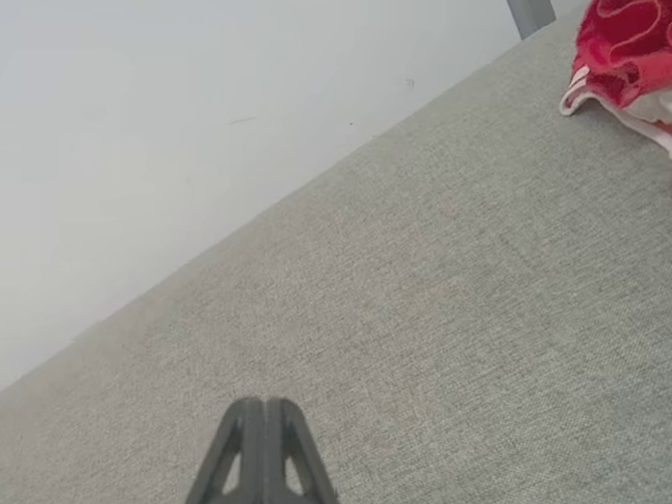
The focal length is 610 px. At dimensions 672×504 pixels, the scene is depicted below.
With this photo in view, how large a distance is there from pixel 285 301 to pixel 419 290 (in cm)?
7.4

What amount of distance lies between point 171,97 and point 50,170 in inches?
4.93

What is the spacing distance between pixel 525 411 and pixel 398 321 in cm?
6.7

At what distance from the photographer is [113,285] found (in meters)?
0.555

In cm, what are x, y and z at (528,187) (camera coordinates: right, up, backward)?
(8.0, 2.6, -27.2)

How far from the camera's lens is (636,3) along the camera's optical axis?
0.240m

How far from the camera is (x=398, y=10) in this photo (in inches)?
22.32

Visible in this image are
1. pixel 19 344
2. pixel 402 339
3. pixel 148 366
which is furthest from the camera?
pixel 19 344

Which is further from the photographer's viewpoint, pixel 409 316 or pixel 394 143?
pixel 394 143

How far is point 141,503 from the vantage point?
24.1 cm

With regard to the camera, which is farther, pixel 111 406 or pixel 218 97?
pixel 218 97

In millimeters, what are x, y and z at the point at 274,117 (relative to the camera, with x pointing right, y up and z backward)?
(-58, 123, -572)

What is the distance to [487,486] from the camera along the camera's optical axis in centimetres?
17.9

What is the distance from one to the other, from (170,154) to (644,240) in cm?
42.7

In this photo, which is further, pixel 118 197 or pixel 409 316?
pixel 118 197

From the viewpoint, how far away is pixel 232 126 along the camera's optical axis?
0.562 m

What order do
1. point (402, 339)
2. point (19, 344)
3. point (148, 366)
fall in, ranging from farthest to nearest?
point (19, 344)
point (148, 366)
point (402, 339)

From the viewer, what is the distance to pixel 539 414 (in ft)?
0.616

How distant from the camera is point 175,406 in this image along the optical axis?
0.279 m

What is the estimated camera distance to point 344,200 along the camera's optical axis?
0.349 m

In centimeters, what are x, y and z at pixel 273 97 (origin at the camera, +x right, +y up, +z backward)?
(-5.8, 14.0, -56.5)

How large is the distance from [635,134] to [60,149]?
44.3 cm

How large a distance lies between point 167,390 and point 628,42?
24.5cm
